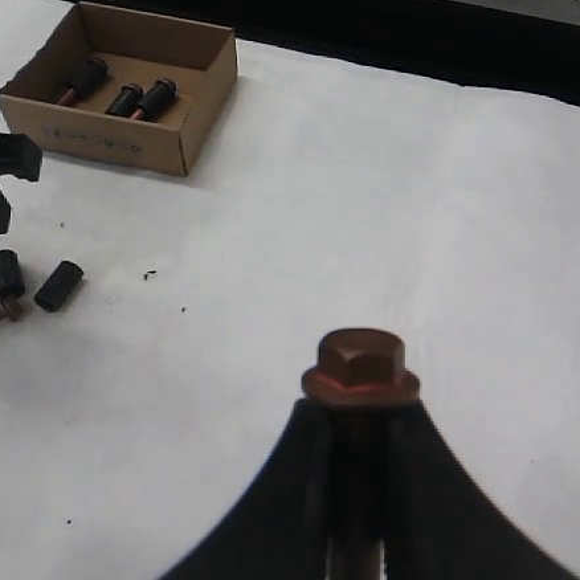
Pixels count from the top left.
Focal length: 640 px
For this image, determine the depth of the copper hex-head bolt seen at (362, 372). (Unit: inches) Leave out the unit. 4.0
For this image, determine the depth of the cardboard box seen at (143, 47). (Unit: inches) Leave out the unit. 24.2
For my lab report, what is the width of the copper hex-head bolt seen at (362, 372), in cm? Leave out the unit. 1.6
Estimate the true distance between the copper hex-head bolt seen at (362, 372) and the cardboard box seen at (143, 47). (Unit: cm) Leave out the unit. 58.7
